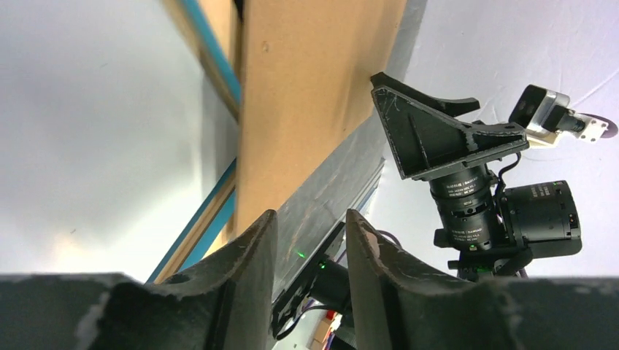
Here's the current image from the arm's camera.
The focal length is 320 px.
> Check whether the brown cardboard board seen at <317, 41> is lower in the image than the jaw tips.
No.
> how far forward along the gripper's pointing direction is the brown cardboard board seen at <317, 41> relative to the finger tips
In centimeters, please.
Around 11.0 centimeters forward.
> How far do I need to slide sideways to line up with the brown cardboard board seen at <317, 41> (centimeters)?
Roughly 0.4 centimeters to the right for the brown cardboard board seen at <317, 41>.
